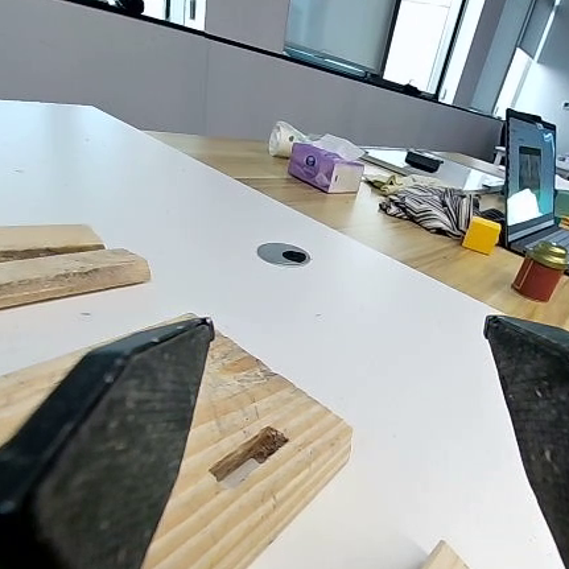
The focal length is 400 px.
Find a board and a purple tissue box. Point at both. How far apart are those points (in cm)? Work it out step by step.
Board: at (258, 424), depth: about 20.5 cm
Purple tissue box: at (313, 164), depth: about 80.1 cm
Offset in the image plane: about 36.0 cm
Depth offset = 80.1 - 20.5 = 59.6 cm
Distance = sqrt(offset in the image plane^2 + depth offset^2) = sqrt(36.0^2 + 59.6^2) = 69.6 cm
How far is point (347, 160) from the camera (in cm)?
81.4
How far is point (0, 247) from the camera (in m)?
0.317
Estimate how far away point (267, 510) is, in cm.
17.3
